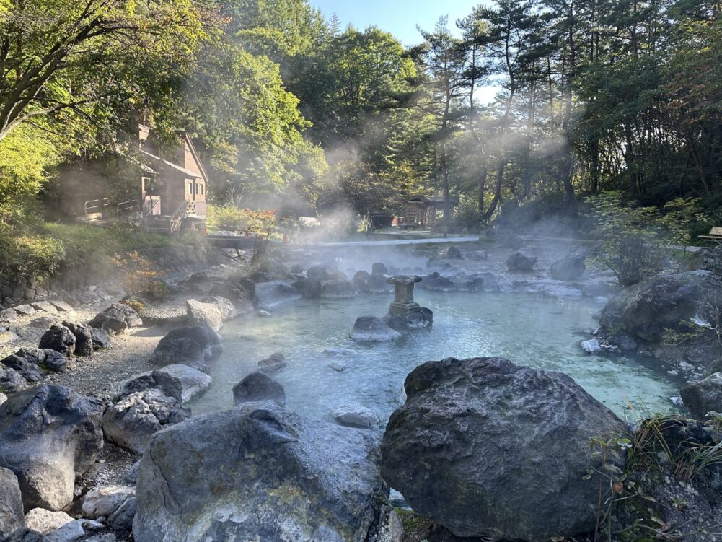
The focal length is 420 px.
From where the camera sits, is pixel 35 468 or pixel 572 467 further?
pixel 35 468

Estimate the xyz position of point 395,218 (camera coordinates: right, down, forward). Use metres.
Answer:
(3.16, -4.82, 38.81)

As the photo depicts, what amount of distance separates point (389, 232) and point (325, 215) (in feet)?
17.2

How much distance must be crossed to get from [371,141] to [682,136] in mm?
22958

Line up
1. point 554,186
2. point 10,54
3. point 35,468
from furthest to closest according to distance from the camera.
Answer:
point 554,186
point 10,54
point 35,468

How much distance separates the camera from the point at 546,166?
29.8m

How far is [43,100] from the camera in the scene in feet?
32.4

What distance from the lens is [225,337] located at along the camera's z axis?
10.0m

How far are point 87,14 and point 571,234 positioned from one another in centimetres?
2494

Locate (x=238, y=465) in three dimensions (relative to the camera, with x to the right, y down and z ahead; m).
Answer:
(-0.91, 1.45, 3.14)

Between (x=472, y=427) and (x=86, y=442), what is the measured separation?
3.93m

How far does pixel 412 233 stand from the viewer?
105ft

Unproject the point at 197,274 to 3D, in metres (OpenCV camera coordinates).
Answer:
(-5.56, 0.12, 14.41)

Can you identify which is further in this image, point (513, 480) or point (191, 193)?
point (191, 193)

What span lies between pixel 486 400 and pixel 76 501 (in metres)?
3.85

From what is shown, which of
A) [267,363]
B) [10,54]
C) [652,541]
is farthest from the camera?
[10,54]

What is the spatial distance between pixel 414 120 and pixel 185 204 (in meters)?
20.2

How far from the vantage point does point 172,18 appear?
971 centimetres

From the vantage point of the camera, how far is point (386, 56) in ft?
137

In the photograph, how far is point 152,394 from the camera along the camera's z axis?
18.0 feet

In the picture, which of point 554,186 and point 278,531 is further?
point 554,186

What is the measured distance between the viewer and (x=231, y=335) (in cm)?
1021

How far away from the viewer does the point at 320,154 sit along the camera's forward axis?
3235 cm
